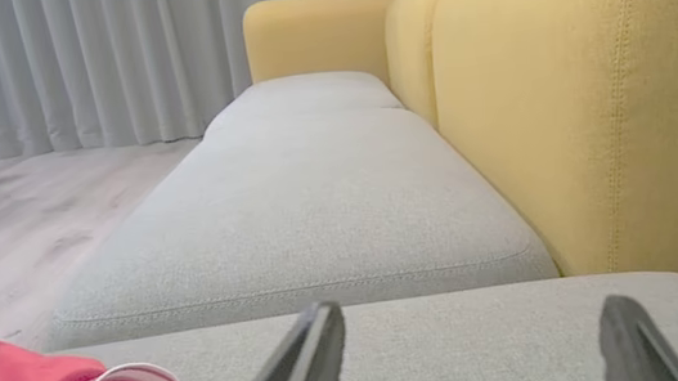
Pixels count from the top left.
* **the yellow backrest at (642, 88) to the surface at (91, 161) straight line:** 335 centimeters.
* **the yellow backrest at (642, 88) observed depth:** 61 centimeters.
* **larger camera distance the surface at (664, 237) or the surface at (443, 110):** The surface at (443, 110).
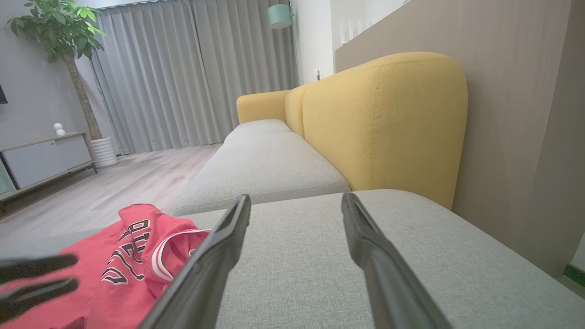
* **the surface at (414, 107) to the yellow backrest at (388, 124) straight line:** 8 centimeters.
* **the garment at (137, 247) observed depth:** 31 centimeters.
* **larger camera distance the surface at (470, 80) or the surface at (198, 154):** The surface at (198, 154).
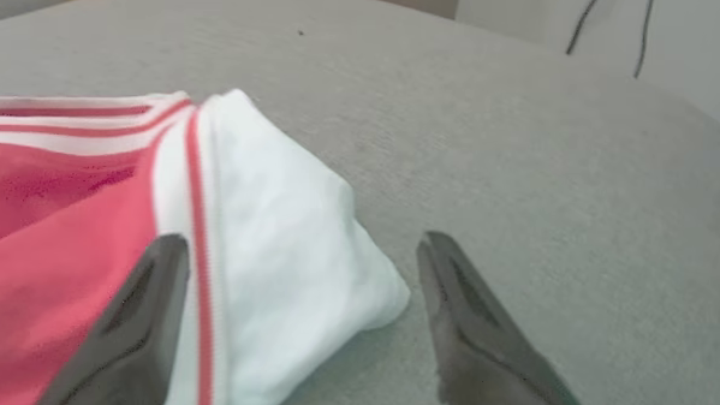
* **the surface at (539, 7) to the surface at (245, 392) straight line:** 104 centimeters.
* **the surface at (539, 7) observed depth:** 105 centimeters.
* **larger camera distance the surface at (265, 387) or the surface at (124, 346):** The surface at (265, 387).
